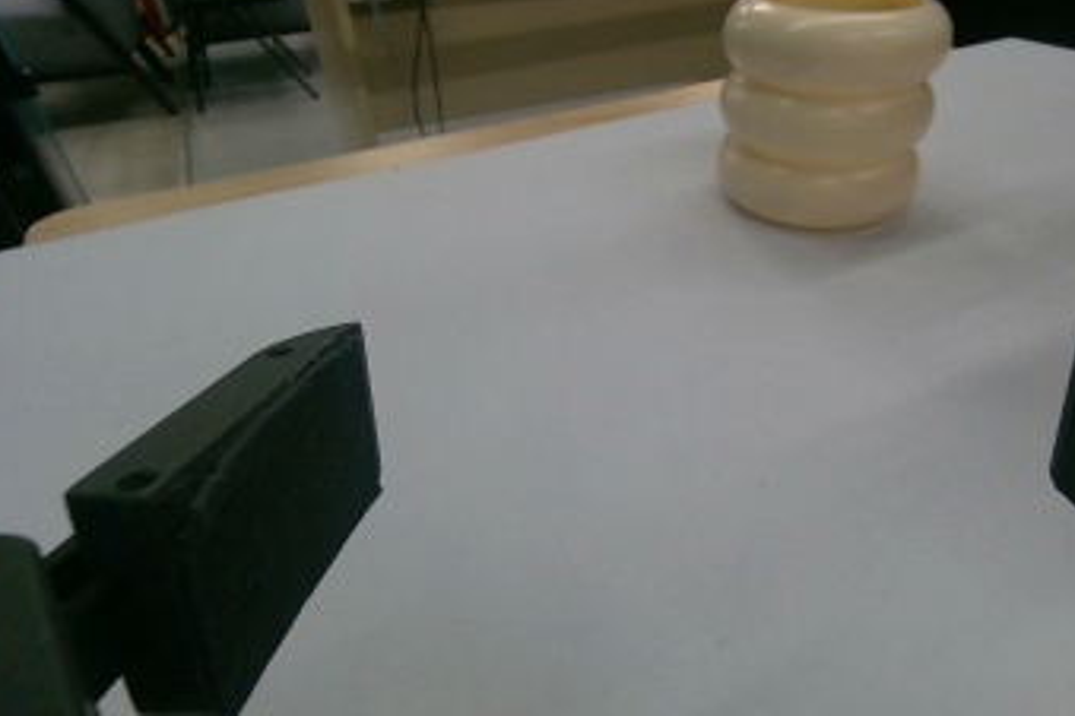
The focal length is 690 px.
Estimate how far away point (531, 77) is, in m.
1.610
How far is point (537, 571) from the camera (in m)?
0.184
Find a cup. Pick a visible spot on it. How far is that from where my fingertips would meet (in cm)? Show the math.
Where the fingertips would meet: at (701, 348), depth ≈ 11.2 cm
Cup: at (832, 102), depth ≈ 30.2 cm
Ahead = object depth − fingertip depth = 30.2 − 11.2 = 19.0 cm
Right of the fingertips ≈ 7.5 cm
Down from the fingertips ≈ -10.5 cm
Total distance = √(ahead² + right² + down²) = √(19.0² + 7.5² + (-10.5)²) = 23.0 cm
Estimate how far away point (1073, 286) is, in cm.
29.7
